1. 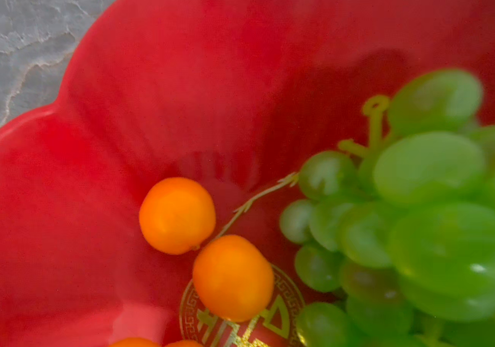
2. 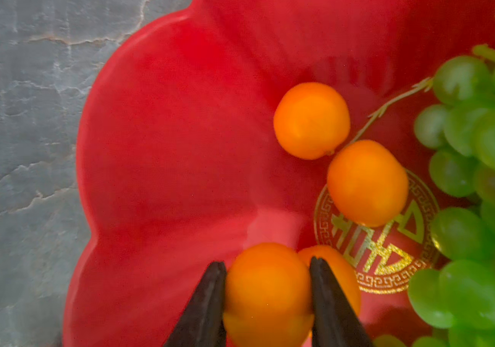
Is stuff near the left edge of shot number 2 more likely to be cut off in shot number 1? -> yes
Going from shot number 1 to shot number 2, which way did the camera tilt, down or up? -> down
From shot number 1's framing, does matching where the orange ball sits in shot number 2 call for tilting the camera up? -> no
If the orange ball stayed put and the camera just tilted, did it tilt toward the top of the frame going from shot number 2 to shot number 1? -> yes
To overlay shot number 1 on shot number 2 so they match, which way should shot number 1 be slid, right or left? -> right
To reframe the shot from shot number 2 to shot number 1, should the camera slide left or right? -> right
